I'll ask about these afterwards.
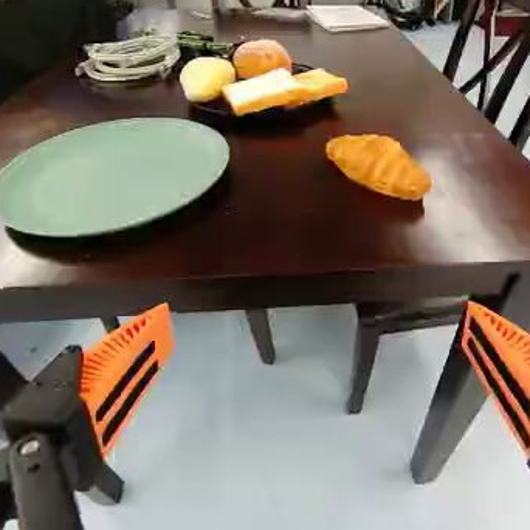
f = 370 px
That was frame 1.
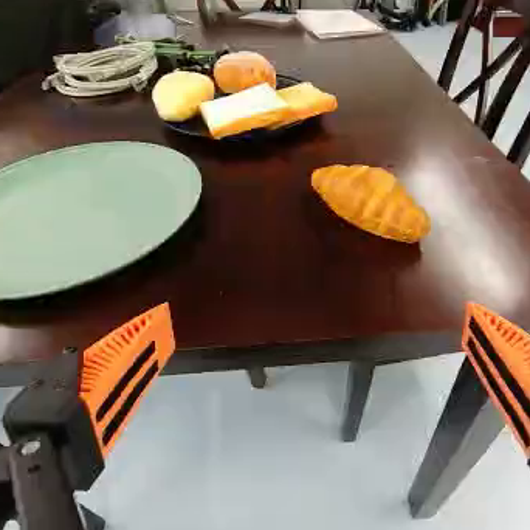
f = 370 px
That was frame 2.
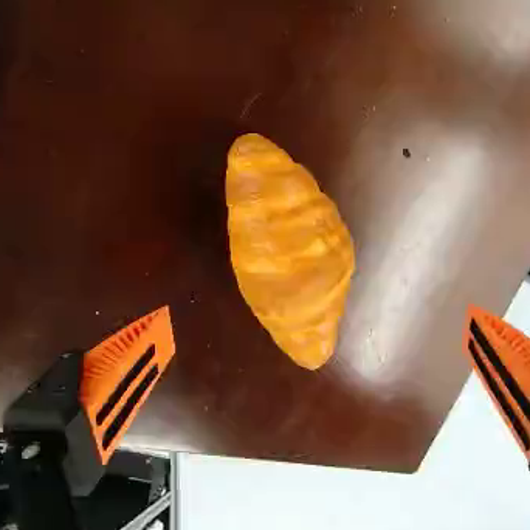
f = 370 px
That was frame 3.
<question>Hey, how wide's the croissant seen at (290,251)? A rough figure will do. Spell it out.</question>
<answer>seven centimetres</answer>
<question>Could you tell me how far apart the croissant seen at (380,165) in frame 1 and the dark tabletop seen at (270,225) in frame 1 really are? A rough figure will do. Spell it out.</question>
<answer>fourteen centimetres</answer>
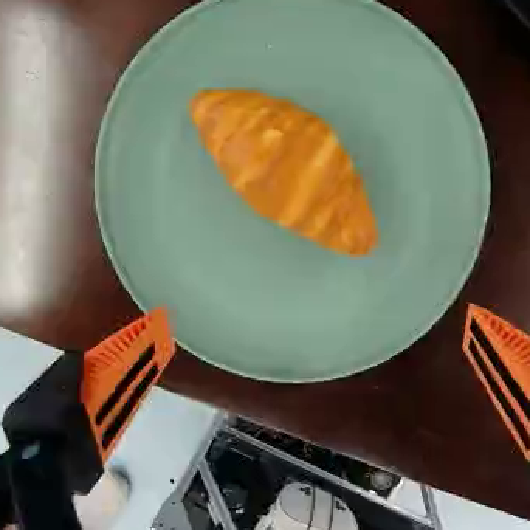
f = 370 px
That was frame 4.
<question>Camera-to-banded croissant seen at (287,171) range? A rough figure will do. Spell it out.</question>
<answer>twenty-one centimetres</answer>
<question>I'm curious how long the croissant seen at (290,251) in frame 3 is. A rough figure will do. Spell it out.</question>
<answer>thirteen centimetres</answer>
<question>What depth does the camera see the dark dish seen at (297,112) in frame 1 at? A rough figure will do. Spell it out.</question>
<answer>fifty-eight centimetres</answer>
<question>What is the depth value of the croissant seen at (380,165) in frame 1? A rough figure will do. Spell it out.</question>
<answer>forty centimetres</answer>
